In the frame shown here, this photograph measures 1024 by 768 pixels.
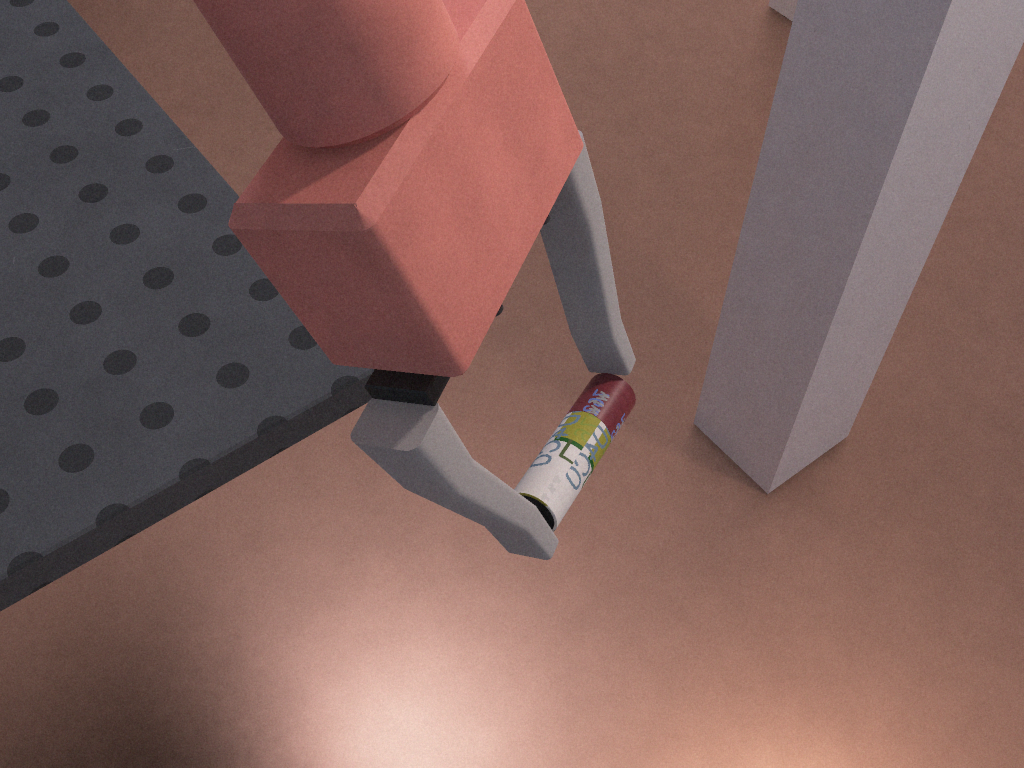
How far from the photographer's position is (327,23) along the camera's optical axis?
22.6cm

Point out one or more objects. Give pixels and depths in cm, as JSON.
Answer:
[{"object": "battery", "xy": [577, 446], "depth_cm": 36.1}]

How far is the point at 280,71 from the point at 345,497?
150.5 cm

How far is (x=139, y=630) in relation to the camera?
1.565 metres

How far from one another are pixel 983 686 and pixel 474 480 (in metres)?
1.454

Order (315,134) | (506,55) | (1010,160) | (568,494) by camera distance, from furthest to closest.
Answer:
1. (1010,160)
2. (568,494)
3. (506,55)
4. (315,134)

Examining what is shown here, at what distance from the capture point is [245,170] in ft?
7.096

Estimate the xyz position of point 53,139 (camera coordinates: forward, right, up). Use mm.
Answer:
(820, -345, 184)

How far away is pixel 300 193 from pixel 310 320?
0.041 metres

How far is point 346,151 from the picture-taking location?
25.1 cm

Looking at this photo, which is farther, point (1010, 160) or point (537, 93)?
point (1010, 160)

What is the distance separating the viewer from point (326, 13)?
225 mm

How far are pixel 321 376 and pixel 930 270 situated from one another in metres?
1.617

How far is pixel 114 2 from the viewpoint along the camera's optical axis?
8.220 feet

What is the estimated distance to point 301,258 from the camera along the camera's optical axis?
0.835 ft

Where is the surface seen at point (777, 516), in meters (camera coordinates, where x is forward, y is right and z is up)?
(1.693, 0.412, -0.206)

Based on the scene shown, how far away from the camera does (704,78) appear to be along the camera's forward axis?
2359mm

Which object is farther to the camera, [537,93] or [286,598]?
[286,598]
